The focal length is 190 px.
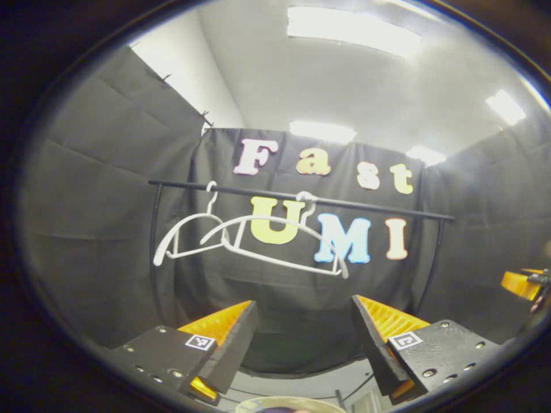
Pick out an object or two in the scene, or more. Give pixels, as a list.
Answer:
- black rail [368, 207]

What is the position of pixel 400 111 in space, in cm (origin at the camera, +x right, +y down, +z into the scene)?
(167.0, -153.0, 176.4)

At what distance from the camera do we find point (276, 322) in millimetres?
812

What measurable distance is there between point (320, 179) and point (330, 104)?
5.895 ft

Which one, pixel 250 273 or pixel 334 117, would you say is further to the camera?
pixel 334 117

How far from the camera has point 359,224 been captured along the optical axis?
3.393 ft

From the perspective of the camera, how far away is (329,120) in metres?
2.455

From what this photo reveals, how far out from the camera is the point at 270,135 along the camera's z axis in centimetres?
132.2

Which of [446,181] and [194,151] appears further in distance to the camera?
[194,151]

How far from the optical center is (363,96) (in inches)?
70.37

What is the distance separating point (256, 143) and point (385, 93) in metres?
1.871

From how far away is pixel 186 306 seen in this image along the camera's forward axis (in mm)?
998

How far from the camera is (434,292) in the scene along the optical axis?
0.602 m

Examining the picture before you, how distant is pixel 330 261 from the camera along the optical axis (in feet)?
3.245

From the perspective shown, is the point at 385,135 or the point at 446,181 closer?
the point at 446,181

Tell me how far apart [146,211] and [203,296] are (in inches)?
27.13

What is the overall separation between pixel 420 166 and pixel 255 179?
46.39 inches

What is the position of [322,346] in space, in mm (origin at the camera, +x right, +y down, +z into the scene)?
(221, 862, 690)
